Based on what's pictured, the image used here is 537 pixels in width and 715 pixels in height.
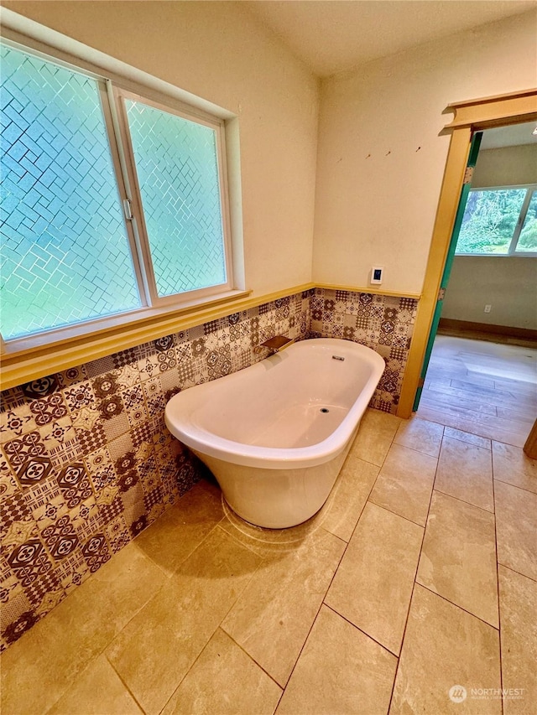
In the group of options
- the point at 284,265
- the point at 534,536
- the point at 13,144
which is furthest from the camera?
the point at 284,265

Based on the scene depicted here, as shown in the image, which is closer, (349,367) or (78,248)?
(78,248)

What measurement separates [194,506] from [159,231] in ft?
4.61

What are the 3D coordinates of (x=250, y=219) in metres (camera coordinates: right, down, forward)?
(-0.10, -0.79, 1.57)

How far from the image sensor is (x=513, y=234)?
3580 mm

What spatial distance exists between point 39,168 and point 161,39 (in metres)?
0.65

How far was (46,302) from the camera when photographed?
3.32 ft

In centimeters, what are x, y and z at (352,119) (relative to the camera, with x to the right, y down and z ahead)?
(55, -155, 179)

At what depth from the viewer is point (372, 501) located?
1499 mm

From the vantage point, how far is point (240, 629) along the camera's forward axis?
1018mm

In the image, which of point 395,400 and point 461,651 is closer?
point 461,651

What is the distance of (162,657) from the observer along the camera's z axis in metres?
0.95

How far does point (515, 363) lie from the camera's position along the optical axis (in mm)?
3043

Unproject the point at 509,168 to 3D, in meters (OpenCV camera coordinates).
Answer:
(2.98, -2.33, 3.40)

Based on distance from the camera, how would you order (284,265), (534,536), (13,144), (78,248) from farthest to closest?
(284,265) > (534,536) > (78,248) > (13,144)

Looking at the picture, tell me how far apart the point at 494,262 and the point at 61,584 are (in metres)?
5.23

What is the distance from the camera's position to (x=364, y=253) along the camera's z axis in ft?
6.59

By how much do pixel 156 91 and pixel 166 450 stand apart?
1.57 m

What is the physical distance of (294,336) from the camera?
7.37 ft

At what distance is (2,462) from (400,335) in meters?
2.22

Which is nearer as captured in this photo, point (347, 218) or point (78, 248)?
point (78, 248)

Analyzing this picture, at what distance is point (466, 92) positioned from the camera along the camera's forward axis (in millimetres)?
1472

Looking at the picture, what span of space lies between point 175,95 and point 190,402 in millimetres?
1342
